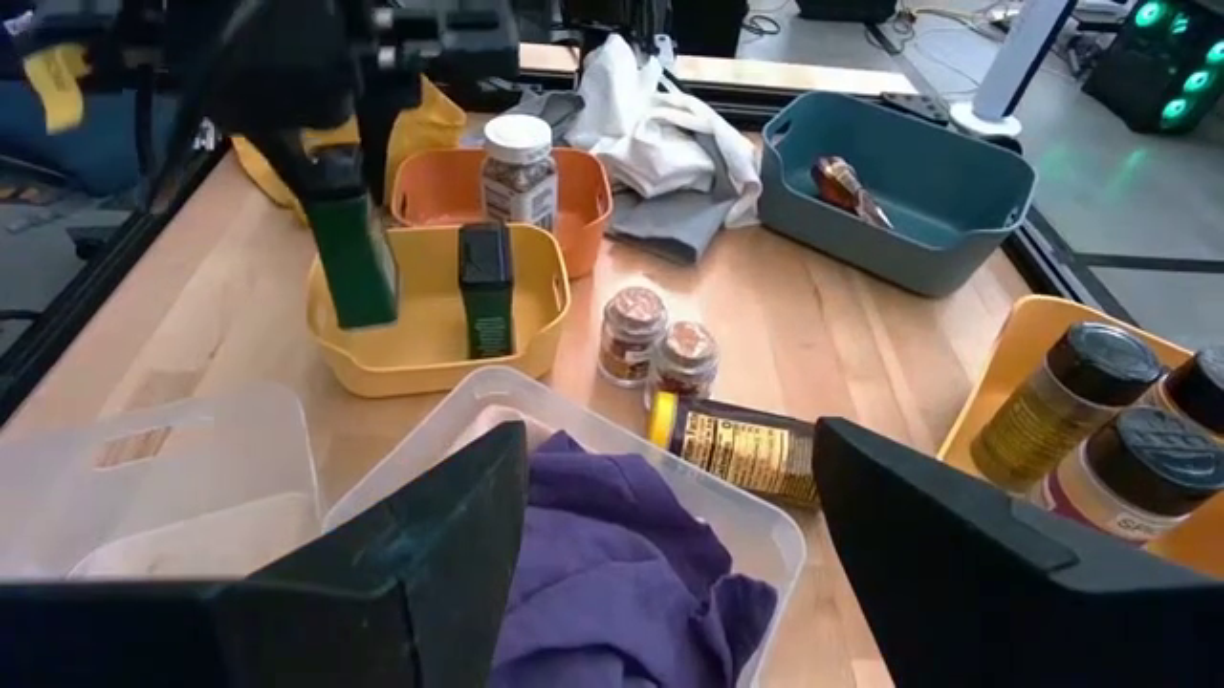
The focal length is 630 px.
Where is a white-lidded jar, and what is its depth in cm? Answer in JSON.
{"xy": [517, 172], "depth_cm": 41.5}
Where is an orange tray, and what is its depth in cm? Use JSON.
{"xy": [572, 192], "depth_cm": 50.7}
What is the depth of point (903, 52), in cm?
403.5
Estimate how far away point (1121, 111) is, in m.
3.678
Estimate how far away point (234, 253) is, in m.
0.473
